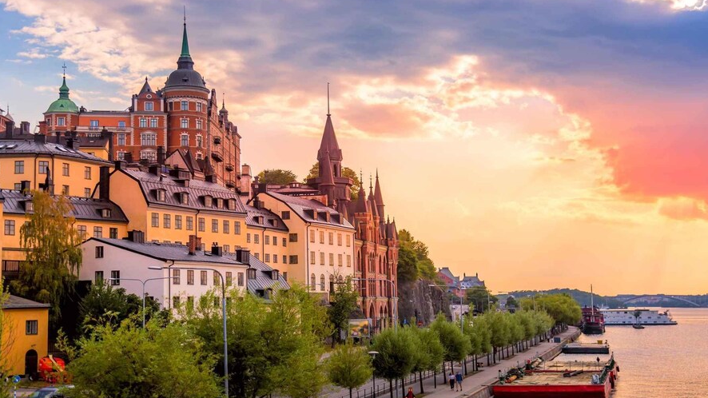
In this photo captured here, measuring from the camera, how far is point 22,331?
232 feet

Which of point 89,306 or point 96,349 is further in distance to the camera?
point 89,306

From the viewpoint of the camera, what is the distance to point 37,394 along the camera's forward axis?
55195 millimetres

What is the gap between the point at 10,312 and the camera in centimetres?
6951

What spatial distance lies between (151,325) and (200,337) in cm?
841

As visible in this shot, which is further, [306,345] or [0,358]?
[306,345]

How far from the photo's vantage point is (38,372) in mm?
71317

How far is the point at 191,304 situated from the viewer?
46610mm

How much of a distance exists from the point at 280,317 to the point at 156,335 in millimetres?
10908

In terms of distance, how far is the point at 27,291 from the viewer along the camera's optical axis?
252ft

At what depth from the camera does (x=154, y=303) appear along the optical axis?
7374 cm

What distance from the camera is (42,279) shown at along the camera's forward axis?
76.6m

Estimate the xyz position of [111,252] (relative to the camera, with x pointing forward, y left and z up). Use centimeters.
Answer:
(7938, 2157, -473)

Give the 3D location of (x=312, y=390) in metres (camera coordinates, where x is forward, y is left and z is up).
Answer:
(48.60, 2.25, -10.46)

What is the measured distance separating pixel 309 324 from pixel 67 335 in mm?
35062

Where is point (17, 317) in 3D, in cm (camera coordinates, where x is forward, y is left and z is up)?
(7044, 2658, -937)

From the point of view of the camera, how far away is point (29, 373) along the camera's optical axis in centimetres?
7207

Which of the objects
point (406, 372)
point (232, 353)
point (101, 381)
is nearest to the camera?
point (101, 381)

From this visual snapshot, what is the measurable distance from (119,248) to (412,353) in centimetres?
2883

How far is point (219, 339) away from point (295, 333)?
4531 mm

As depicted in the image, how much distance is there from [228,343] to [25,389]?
26.5 metres

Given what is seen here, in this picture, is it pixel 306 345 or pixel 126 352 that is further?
pixel 306 345

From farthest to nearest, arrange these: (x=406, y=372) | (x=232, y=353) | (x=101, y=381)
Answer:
(x=406, y=372) → (x=232, y=353) → (x=101, y=381)
